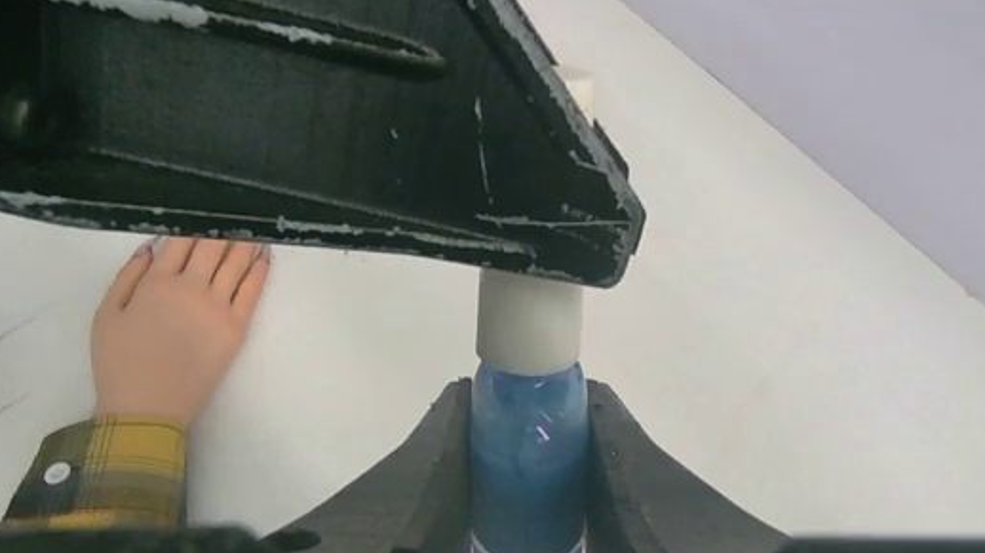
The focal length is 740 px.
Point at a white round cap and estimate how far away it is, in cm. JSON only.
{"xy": [527, 333], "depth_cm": 11.1}
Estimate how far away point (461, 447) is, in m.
0.11
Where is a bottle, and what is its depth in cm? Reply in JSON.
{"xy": [527, 441], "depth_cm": 11.4}
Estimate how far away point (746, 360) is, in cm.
59.6
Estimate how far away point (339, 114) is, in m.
0.09
